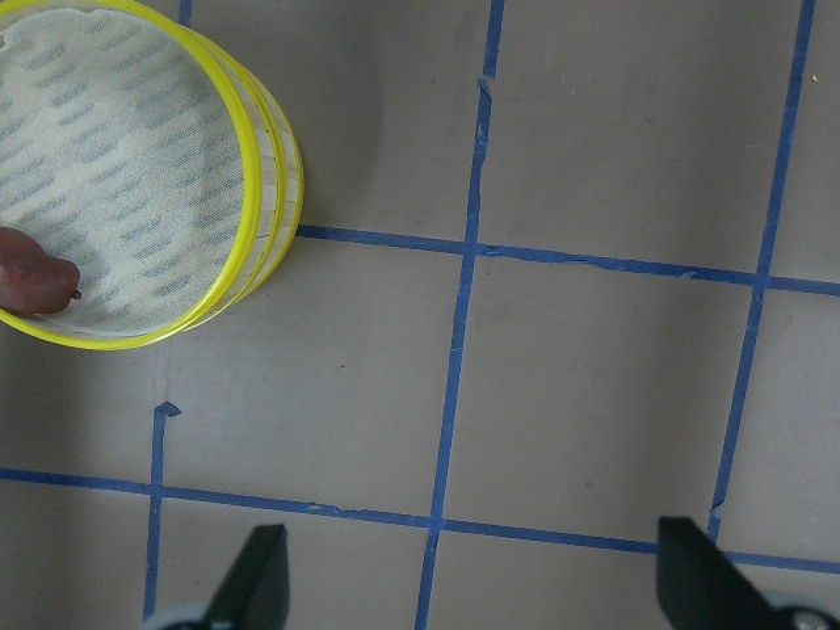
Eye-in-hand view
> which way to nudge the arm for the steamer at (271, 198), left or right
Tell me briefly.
Measured against the claw, the steamer at (271, 198) lies left.
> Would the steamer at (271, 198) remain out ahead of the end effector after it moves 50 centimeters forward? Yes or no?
No
